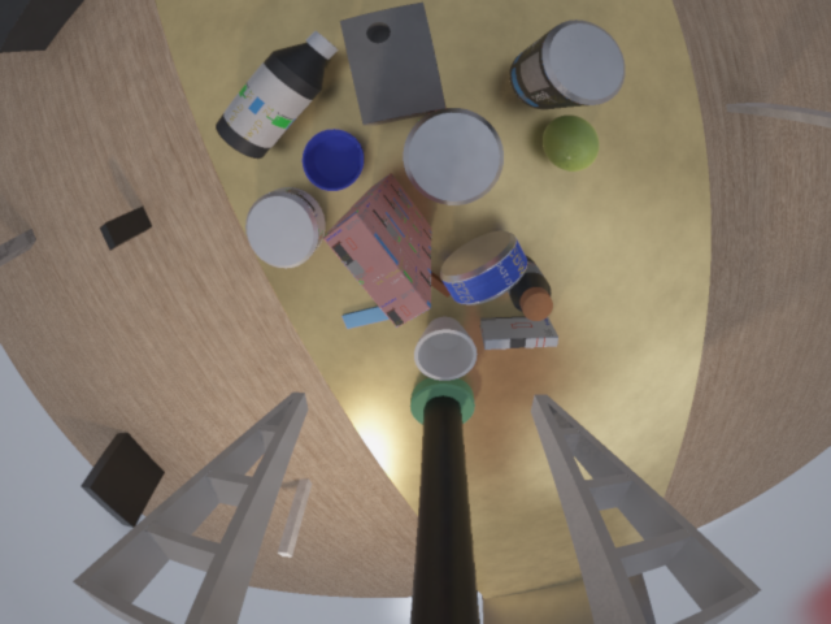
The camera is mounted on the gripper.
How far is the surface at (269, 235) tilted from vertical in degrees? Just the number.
90
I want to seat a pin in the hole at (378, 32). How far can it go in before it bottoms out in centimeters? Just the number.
2.3
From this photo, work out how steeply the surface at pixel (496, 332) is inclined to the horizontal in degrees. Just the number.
90
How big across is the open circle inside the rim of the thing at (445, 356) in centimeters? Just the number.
6.2
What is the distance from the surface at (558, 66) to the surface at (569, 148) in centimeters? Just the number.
9.8
